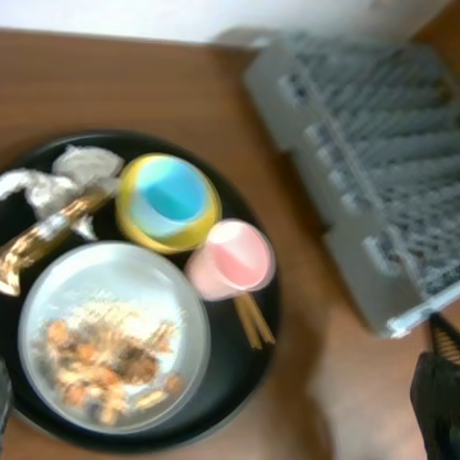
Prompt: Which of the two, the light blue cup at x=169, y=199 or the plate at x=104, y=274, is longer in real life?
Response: the plate

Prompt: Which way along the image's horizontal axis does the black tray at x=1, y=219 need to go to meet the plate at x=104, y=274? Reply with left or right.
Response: right

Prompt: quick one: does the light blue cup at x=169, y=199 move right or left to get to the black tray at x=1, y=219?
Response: left

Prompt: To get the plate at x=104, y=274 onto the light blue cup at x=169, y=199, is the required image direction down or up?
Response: up

